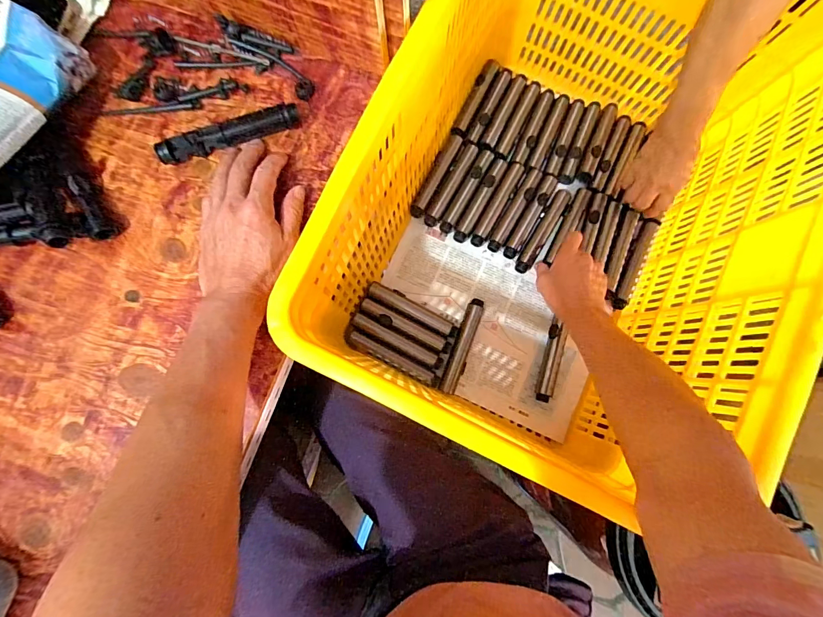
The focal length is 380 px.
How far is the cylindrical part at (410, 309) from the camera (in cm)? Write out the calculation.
Endpoints: (367, 286), (454, 331)
Actual size ≈ 15.2 cm
Size in the image = √((454 - 367)² + (331 - 286)²) = 98 px
Depth = focal length × actual size / size in the image = 380 × 15.2 / 98 = 58.9 cm
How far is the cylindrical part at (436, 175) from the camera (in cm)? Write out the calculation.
Endpoints: (458, 134), (412, 216)
Actual size ≈ 15.4 cm
Size in the image = √((458 - 412)² + (216 - 134)²) = 94 px
Depth = focal length × actual size / size in the image = 380 × 15.4 / 94 = 62.3 cm
